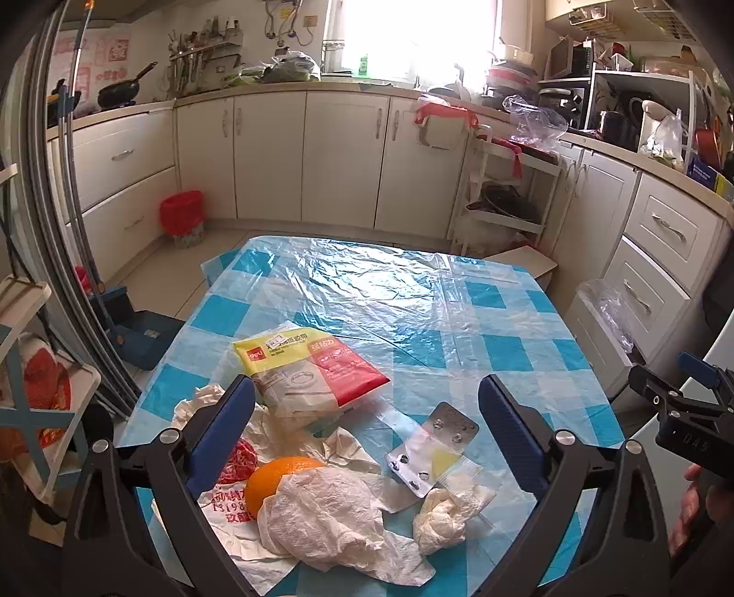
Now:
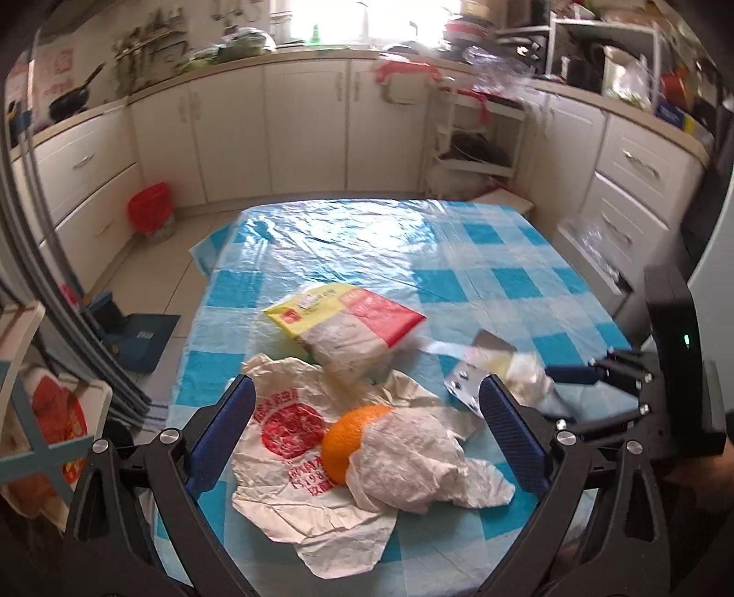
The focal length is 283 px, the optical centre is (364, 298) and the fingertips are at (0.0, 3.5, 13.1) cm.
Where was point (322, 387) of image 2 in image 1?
[264, 428]
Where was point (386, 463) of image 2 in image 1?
[295, 515]
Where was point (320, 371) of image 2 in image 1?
[265, 413]
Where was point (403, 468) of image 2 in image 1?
[309, 524]
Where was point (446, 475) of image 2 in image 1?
[351, 544]
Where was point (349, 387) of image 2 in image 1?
[288, 435]
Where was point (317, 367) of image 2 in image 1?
[264, 408]
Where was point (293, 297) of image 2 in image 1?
[267, 335]
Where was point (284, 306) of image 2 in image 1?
[254, 342]
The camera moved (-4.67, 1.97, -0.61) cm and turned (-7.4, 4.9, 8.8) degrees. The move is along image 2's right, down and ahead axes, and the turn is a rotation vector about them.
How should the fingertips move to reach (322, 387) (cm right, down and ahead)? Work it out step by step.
In image 1: (264, 428)
Lens distortion: too large to triangulate
Depth by eye ≈ 19.9 cm
Right of the camera ≈ -3.1 cm
Down from the camera ≈ 6.5 cm
From the fingertips = (right, down, depth) − fingertips = (-3.1, 6.5, 19.9) − (0.0, 3.5, 13.1) = (-3.1, 3.0, 6.8) cm
Would closing now pinch that exact spot? no
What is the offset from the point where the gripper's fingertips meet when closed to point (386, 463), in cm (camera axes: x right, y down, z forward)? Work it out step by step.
In image 1: (295, 515)
Lens distortion: too large to triangulate
Depth by eye ≈ 14.7 cm
Right of the camera ≈ 1.3 cm
Down from the camera ≈ 9.7 cm
From the fingertips = (right, down, depth) − fingertips = (1.3, 9.7, 14.7) − (0.0, 3.5, 13.1) = (1.3, 6.2, 1.6) cm
Would closing now pinch that exact spot? no
